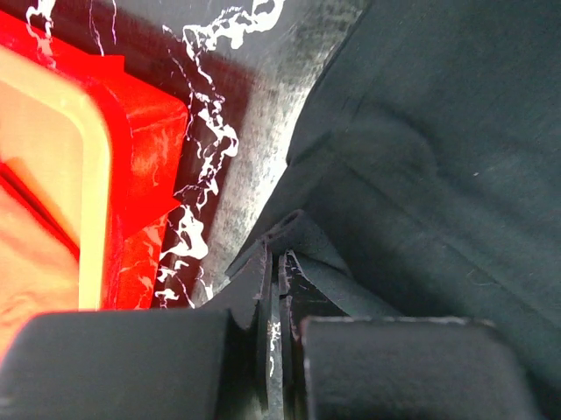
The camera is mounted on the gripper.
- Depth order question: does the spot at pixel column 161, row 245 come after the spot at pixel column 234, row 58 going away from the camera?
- Yes.
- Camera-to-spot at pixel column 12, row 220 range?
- 266 millimeters.
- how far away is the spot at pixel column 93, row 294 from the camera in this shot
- 166 millimeters.
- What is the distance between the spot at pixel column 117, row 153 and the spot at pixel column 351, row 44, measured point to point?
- 110 millimeters.
